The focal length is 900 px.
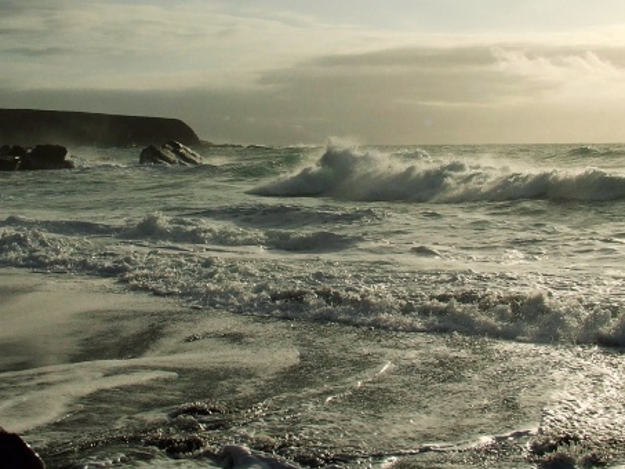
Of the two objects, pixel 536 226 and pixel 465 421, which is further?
pixel 536 226

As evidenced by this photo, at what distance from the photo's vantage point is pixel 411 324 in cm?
771

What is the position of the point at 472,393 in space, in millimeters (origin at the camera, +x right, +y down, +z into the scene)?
(962, 959, 5498)

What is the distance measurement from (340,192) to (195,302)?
1557 centimetres

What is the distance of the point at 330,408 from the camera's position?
5.10 metres

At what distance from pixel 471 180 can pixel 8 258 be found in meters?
12.1

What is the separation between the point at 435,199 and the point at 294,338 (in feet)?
43.8

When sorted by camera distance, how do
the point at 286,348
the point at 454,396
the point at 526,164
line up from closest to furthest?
the point at 454,396 < the point at 286,348 < the point at 526,164

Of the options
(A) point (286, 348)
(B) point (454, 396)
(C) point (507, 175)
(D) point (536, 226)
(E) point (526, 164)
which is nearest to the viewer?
(B) point (454, 396)

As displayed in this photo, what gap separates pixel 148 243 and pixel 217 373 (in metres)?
7.68

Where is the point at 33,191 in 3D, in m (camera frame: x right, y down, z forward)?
(-8.12, -1.27, 26.07)

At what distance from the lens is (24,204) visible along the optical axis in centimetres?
2158

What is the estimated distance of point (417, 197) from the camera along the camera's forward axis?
20730mm

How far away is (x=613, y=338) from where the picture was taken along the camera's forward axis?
717 centimetres

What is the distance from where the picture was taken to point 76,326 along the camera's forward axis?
7.68 m

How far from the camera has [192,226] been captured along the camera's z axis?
47.5 ft

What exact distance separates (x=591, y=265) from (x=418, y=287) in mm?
2549

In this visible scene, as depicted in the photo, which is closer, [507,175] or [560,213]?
[560,213]

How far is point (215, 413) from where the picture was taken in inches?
196

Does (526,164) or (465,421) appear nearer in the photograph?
(465,421)

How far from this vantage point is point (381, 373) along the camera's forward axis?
601cm

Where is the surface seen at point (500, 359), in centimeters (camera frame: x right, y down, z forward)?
(134, 89, 653)

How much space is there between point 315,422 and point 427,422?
597 mm
